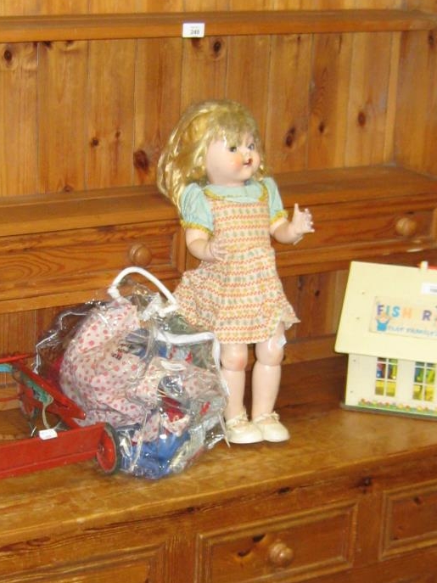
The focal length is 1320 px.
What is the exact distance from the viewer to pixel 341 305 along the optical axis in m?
2.72

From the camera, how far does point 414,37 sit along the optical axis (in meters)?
2.62

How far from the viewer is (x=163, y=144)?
2.46 meters

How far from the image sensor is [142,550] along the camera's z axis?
203 cm

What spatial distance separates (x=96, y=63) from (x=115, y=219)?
32 centimetres

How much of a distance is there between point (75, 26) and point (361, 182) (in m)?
0.71

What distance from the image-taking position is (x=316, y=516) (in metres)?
2.21

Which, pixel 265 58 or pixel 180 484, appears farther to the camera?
pixel 265 58

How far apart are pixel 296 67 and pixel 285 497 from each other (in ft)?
2.87

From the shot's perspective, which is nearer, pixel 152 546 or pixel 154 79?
pixel 152 546

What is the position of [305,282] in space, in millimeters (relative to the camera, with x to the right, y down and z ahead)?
(178, -19, 2696)

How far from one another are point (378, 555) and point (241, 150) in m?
0.74

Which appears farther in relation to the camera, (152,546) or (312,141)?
(312,141)

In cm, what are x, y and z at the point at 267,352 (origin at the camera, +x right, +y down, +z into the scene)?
(8, 11, 227)

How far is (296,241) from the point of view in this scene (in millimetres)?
2350

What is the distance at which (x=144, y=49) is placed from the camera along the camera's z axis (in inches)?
94.4

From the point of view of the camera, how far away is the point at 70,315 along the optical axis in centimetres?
227

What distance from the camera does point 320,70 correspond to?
2602 millimetres

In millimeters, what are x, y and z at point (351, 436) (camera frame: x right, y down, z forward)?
(233, 254, 2310)

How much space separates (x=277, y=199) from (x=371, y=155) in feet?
1.51

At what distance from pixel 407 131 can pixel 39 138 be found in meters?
0.78
